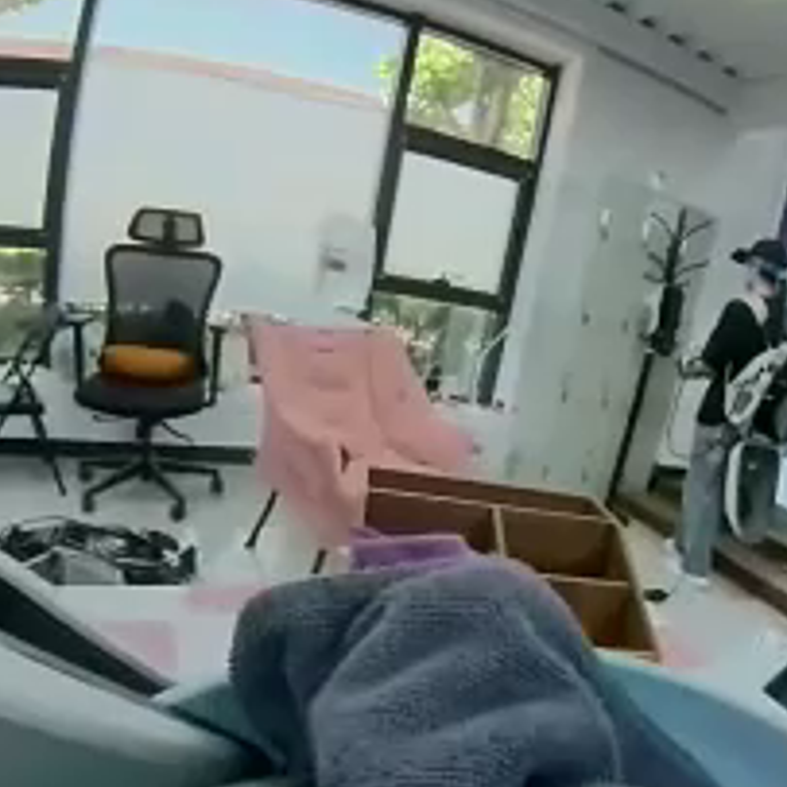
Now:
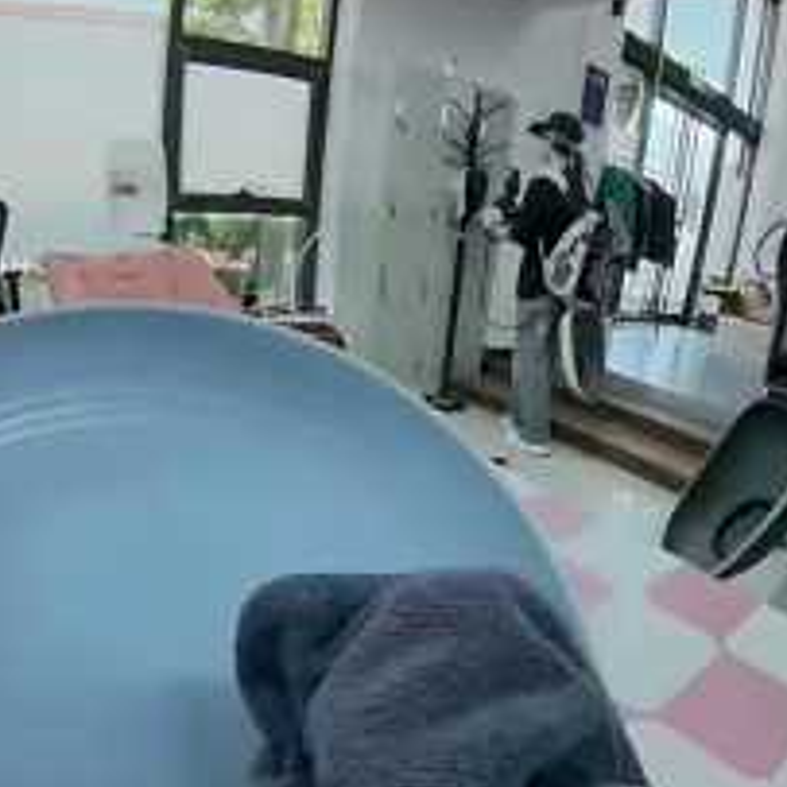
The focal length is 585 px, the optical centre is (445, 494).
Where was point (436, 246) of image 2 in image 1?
[623, 357]
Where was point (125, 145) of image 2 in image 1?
[339, 222]
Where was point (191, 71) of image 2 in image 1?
[408, 160]
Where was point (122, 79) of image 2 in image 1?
[340, 158]
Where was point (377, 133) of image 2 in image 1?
[579, 239]
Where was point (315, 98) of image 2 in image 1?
[521, 198]
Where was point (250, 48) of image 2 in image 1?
[461, 142]
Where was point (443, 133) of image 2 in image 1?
[644, 246]
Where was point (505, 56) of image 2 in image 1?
[709, 173]
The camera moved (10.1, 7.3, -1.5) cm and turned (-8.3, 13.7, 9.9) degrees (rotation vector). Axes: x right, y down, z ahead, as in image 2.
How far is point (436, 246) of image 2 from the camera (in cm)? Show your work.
Same point in image 1: (623, 357)
Lens distortion: too large to triangulate
Depth by eye ≈ 306.1 cm
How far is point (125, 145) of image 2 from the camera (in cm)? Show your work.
Same point in image 1: (339, 222)
Lens distortion: too large to triangulate
Depth by eye ≈ 222.7 cm
